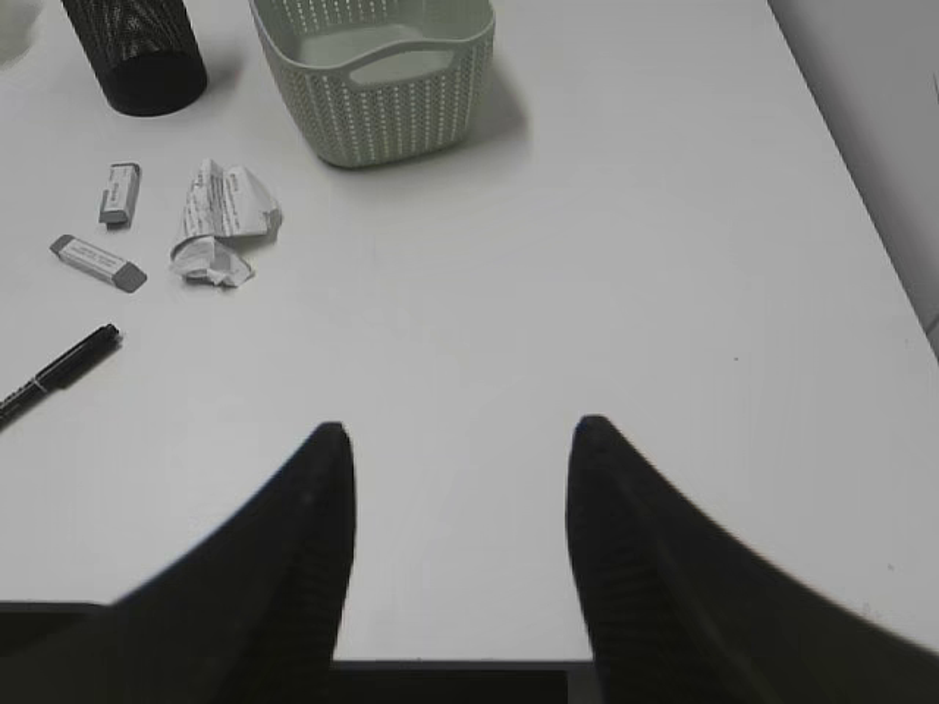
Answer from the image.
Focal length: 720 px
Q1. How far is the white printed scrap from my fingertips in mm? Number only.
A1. 376

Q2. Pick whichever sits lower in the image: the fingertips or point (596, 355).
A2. the fingertips

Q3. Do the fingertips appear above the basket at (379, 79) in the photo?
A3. no

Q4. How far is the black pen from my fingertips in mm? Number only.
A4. 354

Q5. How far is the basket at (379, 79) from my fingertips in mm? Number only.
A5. 415

